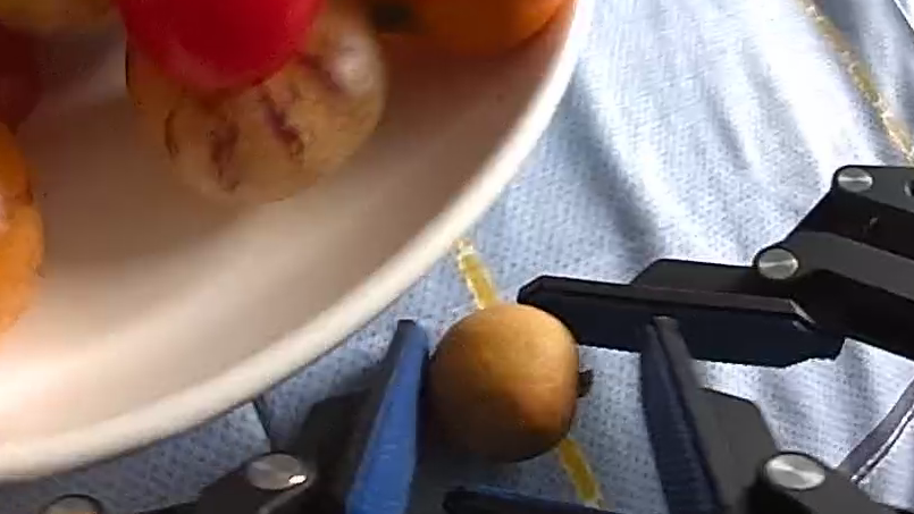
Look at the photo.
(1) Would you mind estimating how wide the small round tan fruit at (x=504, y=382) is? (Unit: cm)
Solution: I'd put it at 2.7 centimeters.
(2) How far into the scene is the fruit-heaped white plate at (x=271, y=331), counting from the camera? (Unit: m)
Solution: 0.088 meters, roughly.
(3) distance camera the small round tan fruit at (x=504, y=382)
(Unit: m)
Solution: It's about 0.111 meters away.
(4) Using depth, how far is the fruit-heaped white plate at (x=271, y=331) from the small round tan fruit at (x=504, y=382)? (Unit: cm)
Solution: They're about 4.1 centimeters apart.
